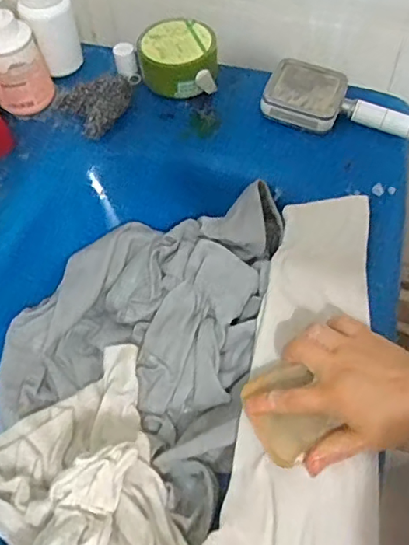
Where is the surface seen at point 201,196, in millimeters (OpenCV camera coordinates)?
(-3, -97, 657)

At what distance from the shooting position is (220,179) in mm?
653

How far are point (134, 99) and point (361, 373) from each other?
431mm

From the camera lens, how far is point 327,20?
713 millimetres

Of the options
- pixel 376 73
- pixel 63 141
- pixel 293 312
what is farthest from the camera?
pixel 376 73

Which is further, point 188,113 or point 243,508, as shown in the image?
point 188,113

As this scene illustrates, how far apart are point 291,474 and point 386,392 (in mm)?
104

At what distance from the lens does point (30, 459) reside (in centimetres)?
53.5

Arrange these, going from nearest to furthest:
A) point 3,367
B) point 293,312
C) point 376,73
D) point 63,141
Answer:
point 293,312 < point 3,367 < point 63,141 < point 376,73

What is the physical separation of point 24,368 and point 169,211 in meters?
0.237

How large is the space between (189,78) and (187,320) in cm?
29.9

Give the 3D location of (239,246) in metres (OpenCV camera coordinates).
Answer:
(0.040, -0.031, 0.593)

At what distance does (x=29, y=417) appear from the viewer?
56.1 cm

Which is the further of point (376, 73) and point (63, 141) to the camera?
point (376, 73)

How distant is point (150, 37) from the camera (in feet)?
2.149

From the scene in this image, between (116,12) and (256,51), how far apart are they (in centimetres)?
22.6

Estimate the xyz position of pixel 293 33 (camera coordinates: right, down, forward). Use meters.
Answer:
(0.131, -0.353, 0.745)

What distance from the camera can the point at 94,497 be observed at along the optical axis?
0.470 m

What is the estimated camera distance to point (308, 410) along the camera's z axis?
0.443 m

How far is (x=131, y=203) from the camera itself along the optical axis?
2.167ft

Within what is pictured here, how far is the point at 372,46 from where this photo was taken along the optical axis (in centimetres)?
72.6

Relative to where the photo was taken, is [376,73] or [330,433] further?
[376,73]

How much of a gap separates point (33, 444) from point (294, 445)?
25.0 cm
